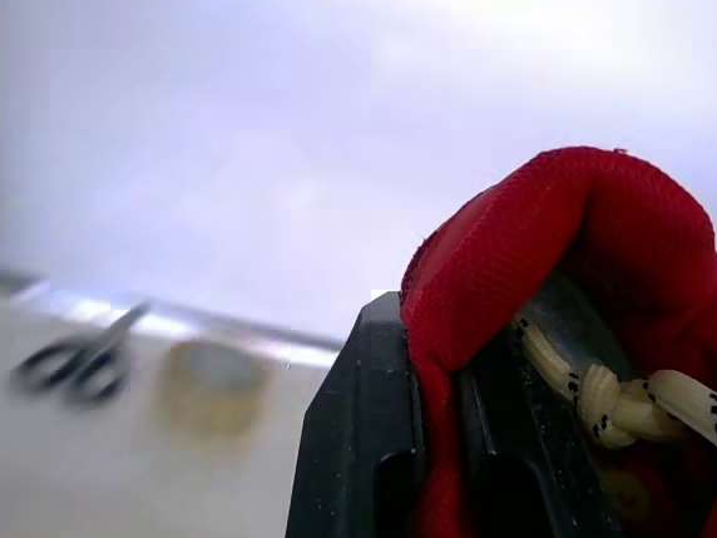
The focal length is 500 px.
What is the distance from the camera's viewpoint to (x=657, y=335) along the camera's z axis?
66mm

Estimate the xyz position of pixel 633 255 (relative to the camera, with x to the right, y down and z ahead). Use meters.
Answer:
(0.035, -0.002, 0.062)

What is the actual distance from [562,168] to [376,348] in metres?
0.034

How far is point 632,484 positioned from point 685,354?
0.019 m

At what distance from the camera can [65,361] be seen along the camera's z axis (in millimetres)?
469

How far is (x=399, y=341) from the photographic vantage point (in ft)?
0.234

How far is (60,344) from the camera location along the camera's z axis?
19.20 inches

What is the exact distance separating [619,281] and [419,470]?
37 millimetres

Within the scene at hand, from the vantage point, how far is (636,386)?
0.066 meters

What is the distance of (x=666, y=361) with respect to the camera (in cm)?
6.6

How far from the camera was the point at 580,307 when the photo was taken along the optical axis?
0.236 feet

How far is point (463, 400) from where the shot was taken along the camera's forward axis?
63mm

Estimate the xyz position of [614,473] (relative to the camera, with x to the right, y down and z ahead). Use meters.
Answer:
(0.034, 0.027, 0.064)

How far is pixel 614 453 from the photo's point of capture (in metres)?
0.065

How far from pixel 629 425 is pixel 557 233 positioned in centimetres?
2.7

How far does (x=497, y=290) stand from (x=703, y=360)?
0.097ft

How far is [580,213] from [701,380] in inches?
1.09

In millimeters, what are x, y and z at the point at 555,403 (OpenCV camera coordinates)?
(25, 17, 62)
